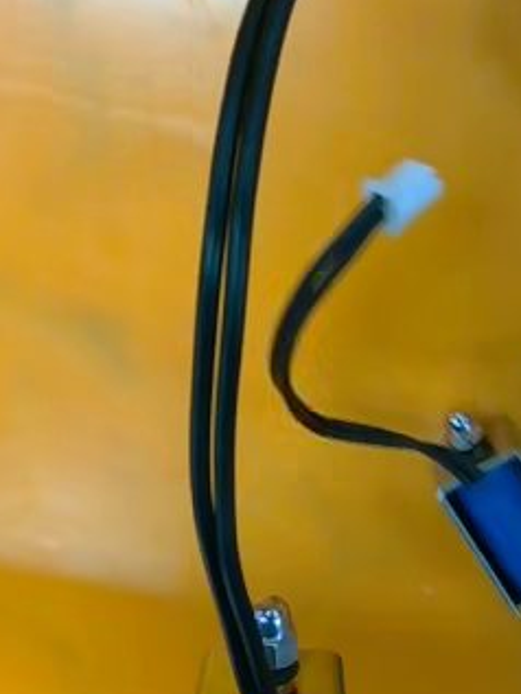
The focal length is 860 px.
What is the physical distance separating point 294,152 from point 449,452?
52 millimetres

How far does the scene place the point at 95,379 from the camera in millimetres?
147

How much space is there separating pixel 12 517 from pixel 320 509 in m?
0.057

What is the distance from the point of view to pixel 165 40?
12.9cm

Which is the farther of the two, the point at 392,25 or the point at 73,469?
the point at 73,469

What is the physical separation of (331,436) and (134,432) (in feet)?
0.123

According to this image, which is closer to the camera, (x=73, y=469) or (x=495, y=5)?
(x=495, y=5)

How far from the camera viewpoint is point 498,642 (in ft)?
0.520

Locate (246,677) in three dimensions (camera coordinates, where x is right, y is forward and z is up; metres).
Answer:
(-0.002, 0.085, -0.034)

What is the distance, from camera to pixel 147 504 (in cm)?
15.4

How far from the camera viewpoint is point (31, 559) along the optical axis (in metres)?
0.160

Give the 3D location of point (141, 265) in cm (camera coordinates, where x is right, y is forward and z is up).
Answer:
(-1.9, 14.0, 1.2)

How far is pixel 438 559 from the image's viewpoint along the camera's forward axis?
15.4cm

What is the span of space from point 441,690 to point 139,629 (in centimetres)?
6.1

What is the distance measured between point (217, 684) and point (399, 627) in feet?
0.253

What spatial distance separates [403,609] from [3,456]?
0.079m

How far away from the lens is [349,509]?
0.152 m

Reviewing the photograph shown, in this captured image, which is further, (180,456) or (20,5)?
(180,456)

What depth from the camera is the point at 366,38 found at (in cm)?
12.7

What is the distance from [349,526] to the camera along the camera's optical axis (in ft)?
0.501

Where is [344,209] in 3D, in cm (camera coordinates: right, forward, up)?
(1.3, 13.5, 2.1)
